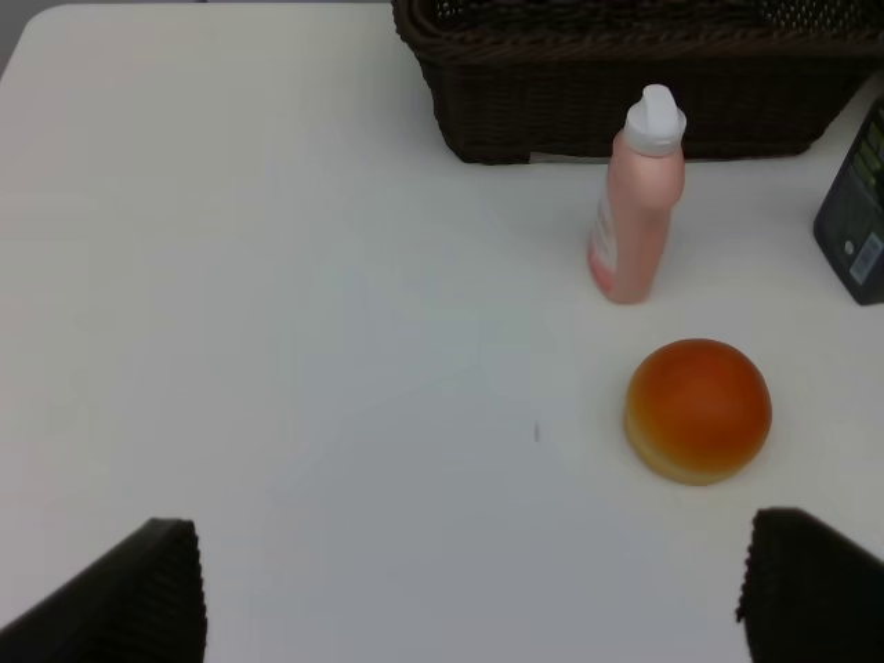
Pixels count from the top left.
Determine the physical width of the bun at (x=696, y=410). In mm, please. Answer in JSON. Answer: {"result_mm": 66}
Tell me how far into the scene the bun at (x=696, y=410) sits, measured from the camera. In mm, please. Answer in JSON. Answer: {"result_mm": 385}
